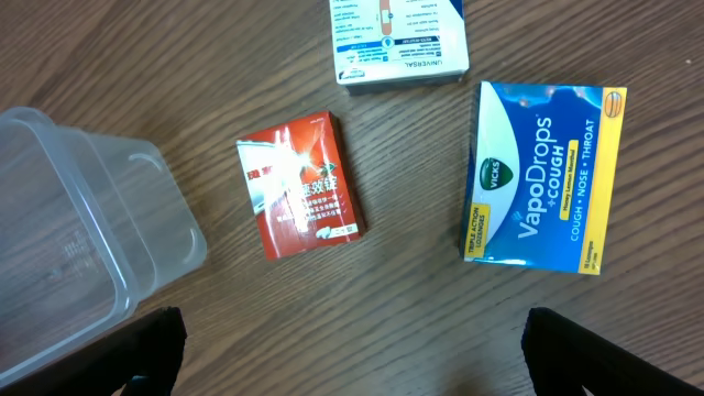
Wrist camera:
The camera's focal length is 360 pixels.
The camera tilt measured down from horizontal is 78°.
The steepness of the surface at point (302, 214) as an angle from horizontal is 2°.
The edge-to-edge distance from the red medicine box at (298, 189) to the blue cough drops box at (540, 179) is 6.4cm.
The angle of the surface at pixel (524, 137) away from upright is 87°.
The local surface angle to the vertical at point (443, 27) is 86°.
